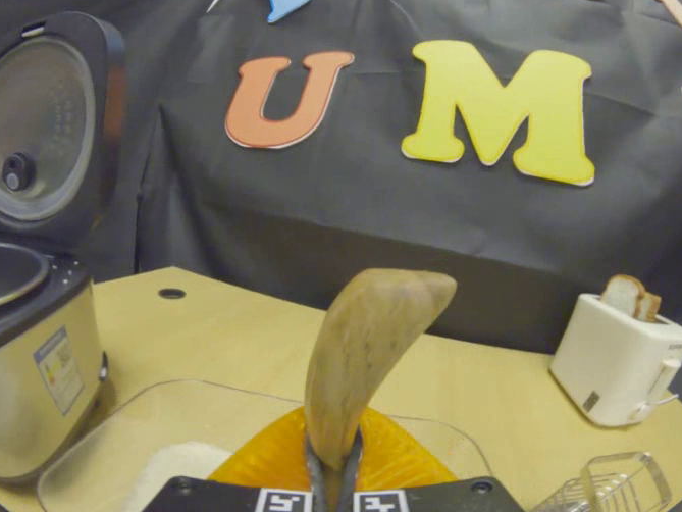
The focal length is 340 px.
Let me know the depth of the wooden spoon at (x=364, y=343). (Unit: cm)
9.0 centimeters
Could you work out the distance between pixel (x=315, y=194) and the wooden spoon at (x=364, y=343) in cm?
64.4 centimeters
What's the depth to pixel (x=197, y=232) in cm?
88.4 centimeters
the camera and pixel (x=401, y=145) less than 40 centimeters apart? Write 1 for yes and 0 for no.
0
How far is pixel (x=415, y=479) from where the picture was taken in cm?
7.7 centimeters
Pixel (x=425, y=425) vs pixel (x=416, y=209): is the first one nearer the camera? Write 1 for yes and 0 for no.
1
I'd like to know the distance between pixel (x=415, y=479) and pixel (x=254, y=103). (Unit: cm)
90.9 centimeters
Could you estimate how far pixel (x=254, y=103) is from the camera in cm?
77.5 centimeters
